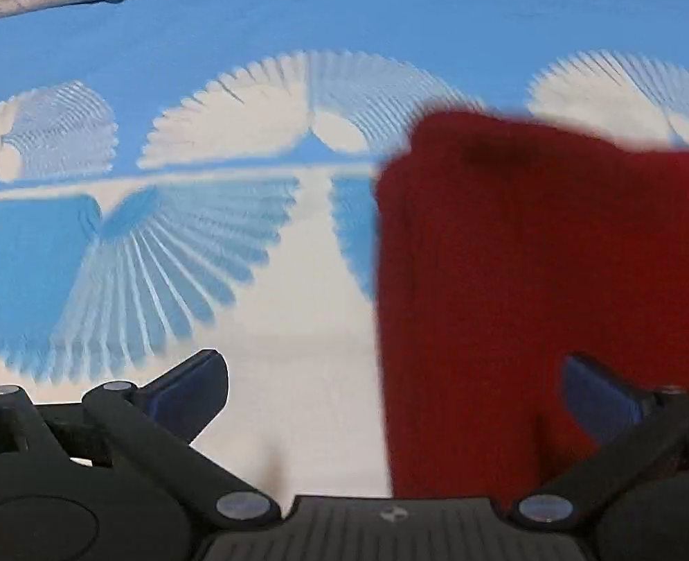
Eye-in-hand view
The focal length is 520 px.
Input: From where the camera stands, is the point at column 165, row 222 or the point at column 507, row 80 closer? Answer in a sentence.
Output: Checking the point at column 165, row 222 against the point at column 507, row 80, the one with less depth is the point at column 165, row 222.
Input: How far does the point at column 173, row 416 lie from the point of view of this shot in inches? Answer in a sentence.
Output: Looking through the camera, the point at column 173, row 416 is about 4.5 inches away.
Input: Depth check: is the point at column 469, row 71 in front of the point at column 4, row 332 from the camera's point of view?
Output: No.
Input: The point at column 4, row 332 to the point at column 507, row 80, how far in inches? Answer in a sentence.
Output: As the crow flies, the point at column 4, row 332 to the point at column 507, row 80 is 17.5 inches.
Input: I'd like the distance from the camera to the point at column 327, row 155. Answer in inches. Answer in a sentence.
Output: The point at column 327, row 155 sits 14.4 inches from the camera.
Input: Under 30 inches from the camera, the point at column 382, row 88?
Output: Yes.
